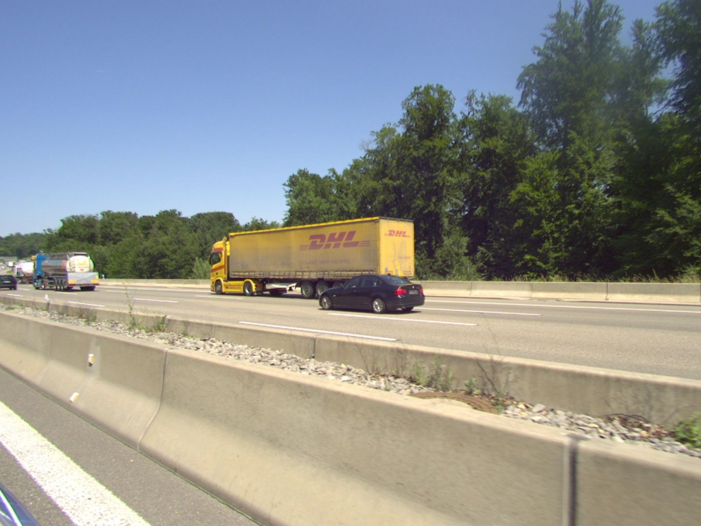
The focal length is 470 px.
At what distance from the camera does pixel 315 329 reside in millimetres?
12761

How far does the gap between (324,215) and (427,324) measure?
206ft

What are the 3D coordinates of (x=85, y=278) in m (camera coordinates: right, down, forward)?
(-22.83, 1.29, 42.03)

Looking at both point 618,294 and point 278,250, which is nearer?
point 618,294

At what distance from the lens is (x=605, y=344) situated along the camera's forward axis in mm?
9132

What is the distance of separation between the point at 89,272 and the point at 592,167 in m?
50.9

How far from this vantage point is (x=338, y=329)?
12.4 metres

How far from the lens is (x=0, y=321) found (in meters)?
8.74

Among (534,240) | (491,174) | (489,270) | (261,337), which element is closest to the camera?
(261,337)

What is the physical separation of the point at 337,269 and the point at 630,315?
1342 centimetres

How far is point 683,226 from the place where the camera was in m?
33.6

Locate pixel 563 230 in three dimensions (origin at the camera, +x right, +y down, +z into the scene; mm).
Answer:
(22126, -3282, 47644)

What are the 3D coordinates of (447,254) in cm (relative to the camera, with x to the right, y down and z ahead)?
(467, -42, 2236)

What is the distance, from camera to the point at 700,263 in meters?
32.3

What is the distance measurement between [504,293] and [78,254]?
36.7 metres

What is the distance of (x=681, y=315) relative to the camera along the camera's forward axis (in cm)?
1454

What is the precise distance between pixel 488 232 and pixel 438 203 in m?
7.72

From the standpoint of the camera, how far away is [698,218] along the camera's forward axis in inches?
1254

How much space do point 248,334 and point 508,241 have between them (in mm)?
47120

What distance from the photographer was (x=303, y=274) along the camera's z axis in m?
26.2

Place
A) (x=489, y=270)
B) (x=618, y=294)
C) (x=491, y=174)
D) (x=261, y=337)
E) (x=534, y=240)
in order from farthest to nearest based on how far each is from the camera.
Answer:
(x=491, y=174) > (x=489, y=270) > (x=534, y=240) > (x=618, y=294) > (x=261, y=337)

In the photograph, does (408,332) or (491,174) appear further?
(491,174)

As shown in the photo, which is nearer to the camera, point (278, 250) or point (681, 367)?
point (681, 367)
